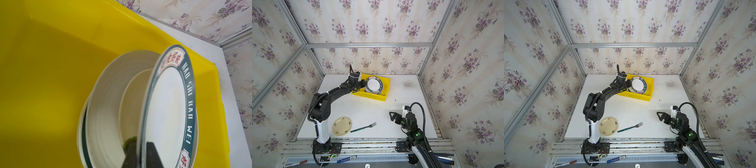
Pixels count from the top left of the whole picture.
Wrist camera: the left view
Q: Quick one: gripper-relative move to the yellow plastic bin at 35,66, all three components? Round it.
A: 15 cm left, then 2 cm up, then 10 cm forward
